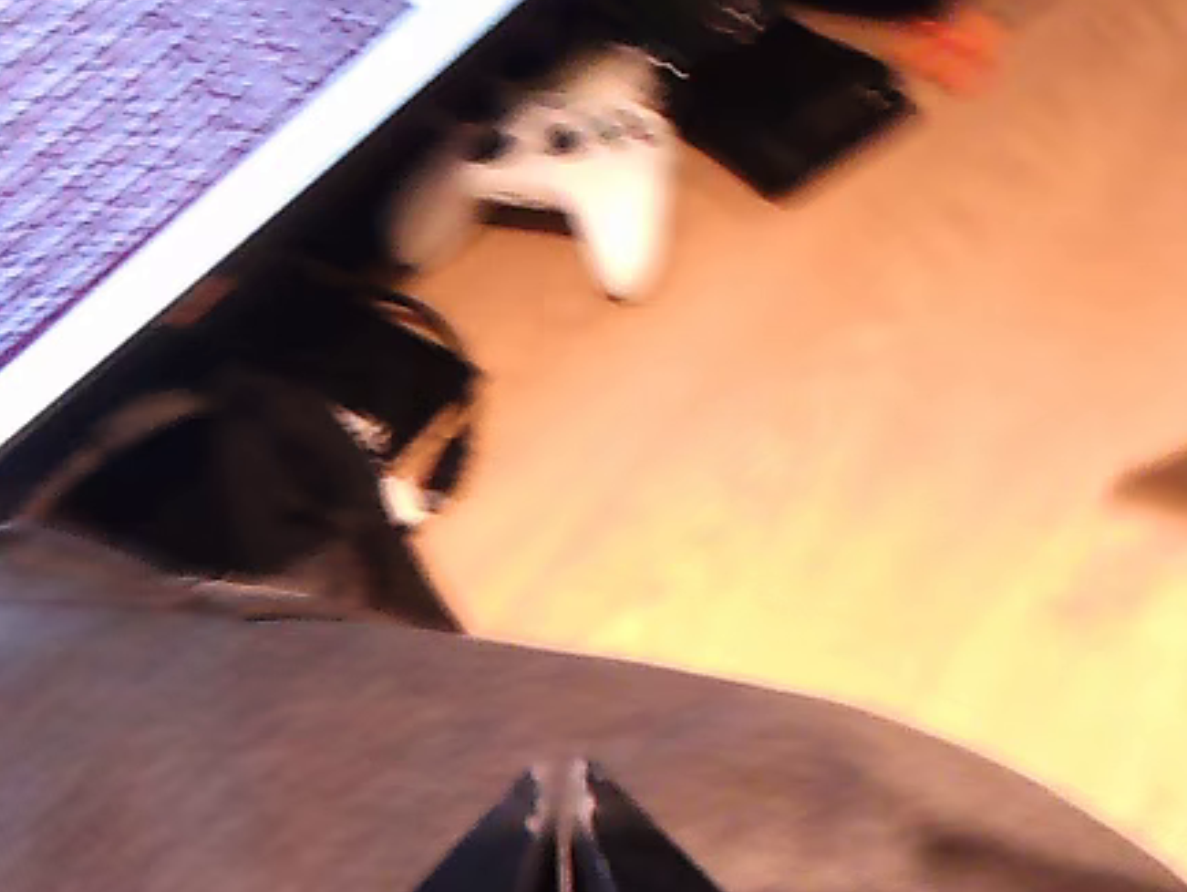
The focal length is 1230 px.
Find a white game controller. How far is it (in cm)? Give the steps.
Location: (583, 151)
Edge pixels: (451, 147), (672, 182)
Apparent size = √((672 - 451)² + (182 - 147)²) = 224 px
Physical size ≈ 11.7 cm
Distance from the camera = focal length · physical size / apparent size = 1230 · 11.7 / 224 = 64.2 cm
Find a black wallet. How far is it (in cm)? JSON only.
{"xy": [778, 108], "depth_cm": 61.1}
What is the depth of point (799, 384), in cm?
54.0
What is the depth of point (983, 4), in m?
0.64
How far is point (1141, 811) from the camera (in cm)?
40.0
